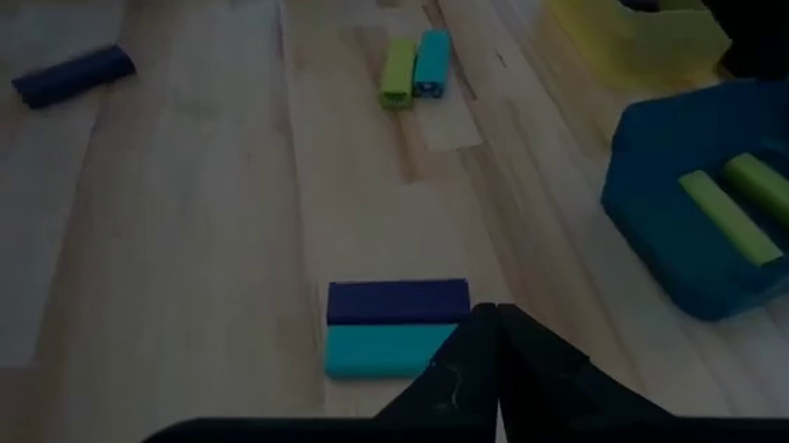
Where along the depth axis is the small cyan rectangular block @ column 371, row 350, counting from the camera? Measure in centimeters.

The small cyan rectangular block @ column 371, row 350 sits about 23.0 centimeters away.

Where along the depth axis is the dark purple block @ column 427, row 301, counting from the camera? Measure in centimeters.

The dark purple block @ column 427, row 301 sits about 24.7 centimeters away.

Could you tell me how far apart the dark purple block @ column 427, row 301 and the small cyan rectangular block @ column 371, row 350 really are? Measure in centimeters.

They're about 3.9 centimeters apart.

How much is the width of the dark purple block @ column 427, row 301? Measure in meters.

0.023 meters or so.

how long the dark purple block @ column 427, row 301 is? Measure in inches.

It comes to about 2.9 inches.

